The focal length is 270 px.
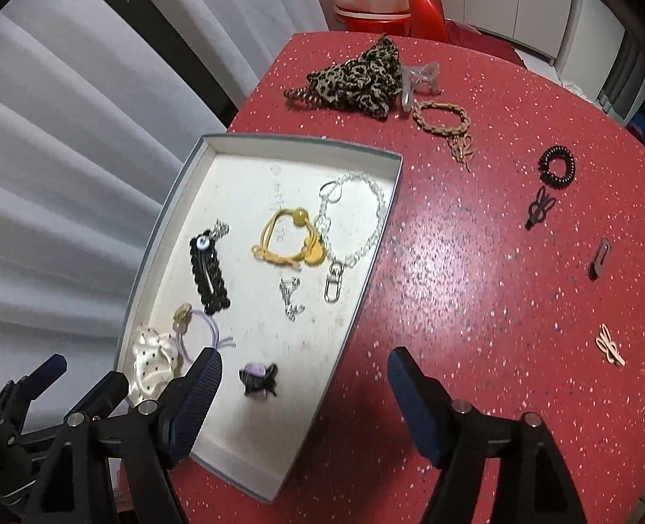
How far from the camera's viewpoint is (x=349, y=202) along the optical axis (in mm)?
229

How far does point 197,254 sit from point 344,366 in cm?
16.7

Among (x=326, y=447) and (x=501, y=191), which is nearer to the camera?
(x=326, y=447)

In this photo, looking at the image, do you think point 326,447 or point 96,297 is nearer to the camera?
point 326,447

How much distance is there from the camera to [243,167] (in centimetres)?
26.7

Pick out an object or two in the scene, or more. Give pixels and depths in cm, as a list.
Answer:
- shallow white tray (169, 227): 25.2 cm
- red speckled bench (466, 312): 18.8 cm

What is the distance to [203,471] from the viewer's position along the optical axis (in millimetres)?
196

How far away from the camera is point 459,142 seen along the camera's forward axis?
0.22 metres

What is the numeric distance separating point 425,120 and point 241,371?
0.29 metres

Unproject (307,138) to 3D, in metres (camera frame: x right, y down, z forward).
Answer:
(-0.011, -0.107, 0.219)

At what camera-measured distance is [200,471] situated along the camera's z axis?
196 mm

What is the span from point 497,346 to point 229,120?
684 mm

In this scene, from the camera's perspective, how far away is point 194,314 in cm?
23.5

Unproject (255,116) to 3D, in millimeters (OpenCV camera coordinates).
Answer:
(-78, -178, 291)

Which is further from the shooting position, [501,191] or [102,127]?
[102,127]

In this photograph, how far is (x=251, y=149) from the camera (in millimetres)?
257

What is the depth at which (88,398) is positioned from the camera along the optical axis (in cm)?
9.7

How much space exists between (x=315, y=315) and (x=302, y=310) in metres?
0.01
